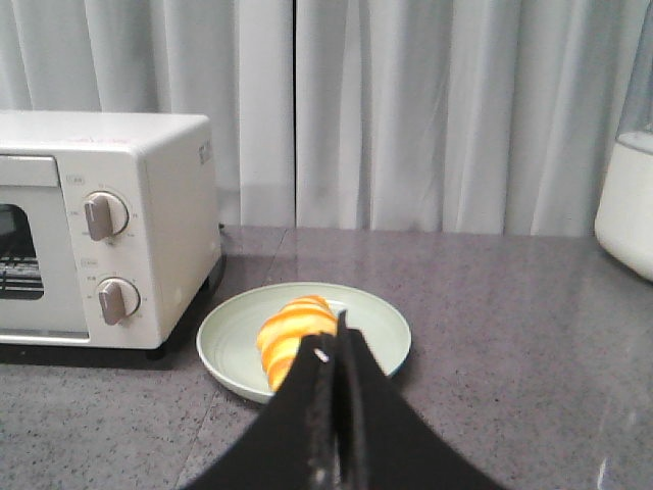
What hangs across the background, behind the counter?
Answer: A pale curtain
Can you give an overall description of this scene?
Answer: A speckled grey countertop holds several kitchen items in front of a pale curtain, including a toaster oven and a dish with a croissant-like bread on it. A rounded white object is partly visible at the right edge. The dark gripper reaches in from the bottom of the picture.
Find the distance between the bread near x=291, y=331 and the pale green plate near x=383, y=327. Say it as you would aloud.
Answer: Eleven centimetres
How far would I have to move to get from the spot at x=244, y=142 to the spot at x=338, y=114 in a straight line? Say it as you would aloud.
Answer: Fifteen centimetres
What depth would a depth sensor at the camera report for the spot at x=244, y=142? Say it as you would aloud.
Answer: Seventy-eight centimetres
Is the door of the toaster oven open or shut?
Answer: Shut
